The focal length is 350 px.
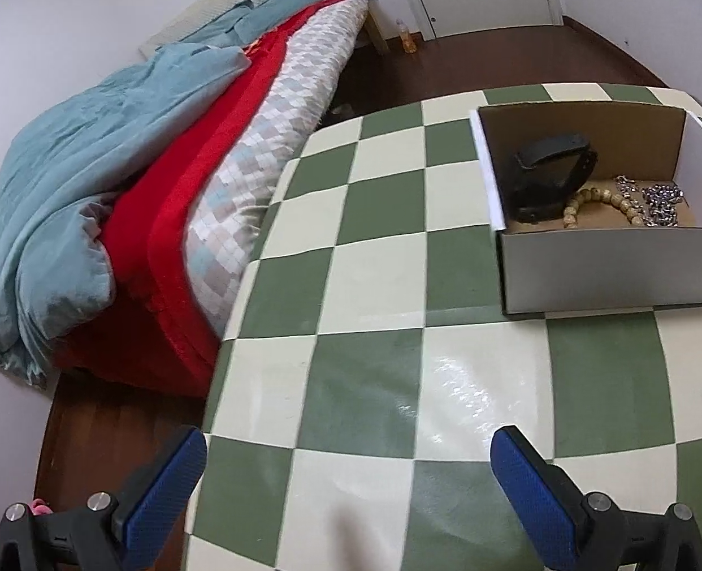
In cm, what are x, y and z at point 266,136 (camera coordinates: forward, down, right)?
(48.2, -22.9, -12.6)

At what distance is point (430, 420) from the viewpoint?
17.5 centimetres

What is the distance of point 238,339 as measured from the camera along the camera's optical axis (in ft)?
0.881

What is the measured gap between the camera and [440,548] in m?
0.132

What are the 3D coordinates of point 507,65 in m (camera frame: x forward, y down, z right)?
(1.255, -1.041, 0.717)

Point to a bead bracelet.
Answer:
(597, 196)

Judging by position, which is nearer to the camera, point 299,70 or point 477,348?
point 477,348

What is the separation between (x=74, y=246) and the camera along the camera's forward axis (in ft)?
1.144

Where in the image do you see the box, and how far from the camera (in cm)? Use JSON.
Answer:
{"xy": [626, 265], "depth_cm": 13.2}

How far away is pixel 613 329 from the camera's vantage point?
157mm

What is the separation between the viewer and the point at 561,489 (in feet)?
0.212

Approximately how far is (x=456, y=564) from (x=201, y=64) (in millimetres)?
901

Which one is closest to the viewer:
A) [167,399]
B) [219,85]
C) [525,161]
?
[525,161]

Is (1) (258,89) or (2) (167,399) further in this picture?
(2) (167,399)

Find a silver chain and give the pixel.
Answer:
[660, 200]

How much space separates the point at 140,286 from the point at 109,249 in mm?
85

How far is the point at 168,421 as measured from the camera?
0.850 metres

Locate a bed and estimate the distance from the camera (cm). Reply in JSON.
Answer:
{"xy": [146, 168], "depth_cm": 53.1}

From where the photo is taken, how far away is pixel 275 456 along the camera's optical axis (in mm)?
197

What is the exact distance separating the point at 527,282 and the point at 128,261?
0.422 m

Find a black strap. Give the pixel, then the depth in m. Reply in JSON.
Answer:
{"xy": [550, 168], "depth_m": 0.191}

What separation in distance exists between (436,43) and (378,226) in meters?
2.074
